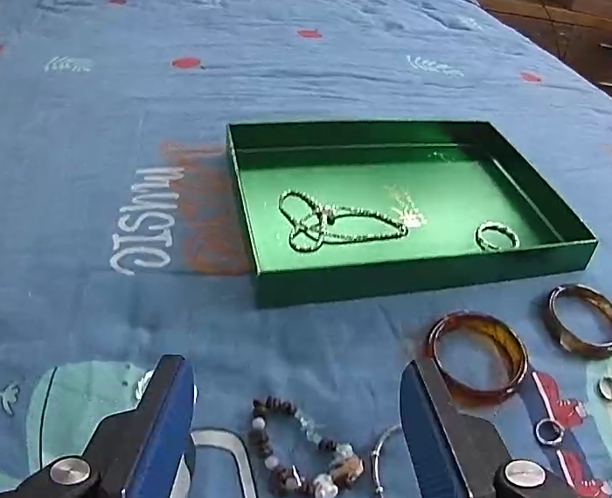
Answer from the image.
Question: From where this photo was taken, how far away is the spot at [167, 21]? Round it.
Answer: 90 cm or so.

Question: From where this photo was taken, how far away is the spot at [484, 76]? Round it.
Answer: 81 cm or so.

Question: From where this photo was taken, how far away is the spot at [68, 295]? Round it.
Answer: 38 cm or so.

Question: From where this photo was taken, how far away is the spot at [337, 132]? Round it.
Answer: 55 cm or so.

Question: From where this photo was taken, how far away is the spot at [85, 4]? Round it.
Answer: 97 cm or so.

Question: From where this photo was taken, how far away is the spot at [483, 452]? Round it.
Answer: 8 cm or so.

